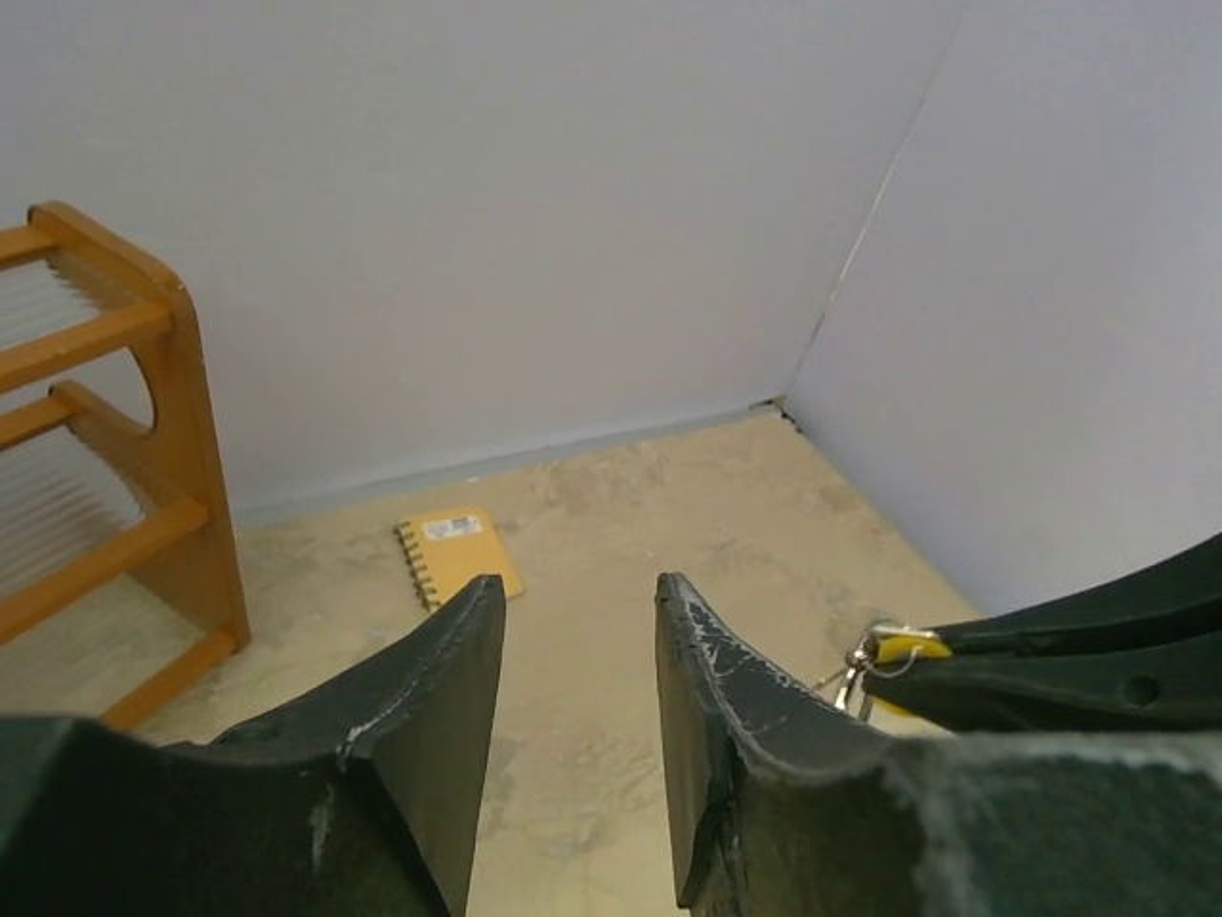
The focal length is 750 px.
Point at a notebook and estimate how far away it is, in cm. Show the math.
Pixel: (451, 545)
Edge pixels: (413, 573), (501, 542)
Size in the image = sqrt((501 - 413)^2 + (573 - 542)^2) = 93 px
True size ≈ 8.1 cm
Depth = focal length * true size / size in the image = 750 * 8.1 / 93 = 65.3 cm
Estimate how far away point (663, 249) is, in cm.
70.8
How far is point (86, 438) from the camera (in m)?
0.46
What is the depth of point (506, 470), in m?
0.75
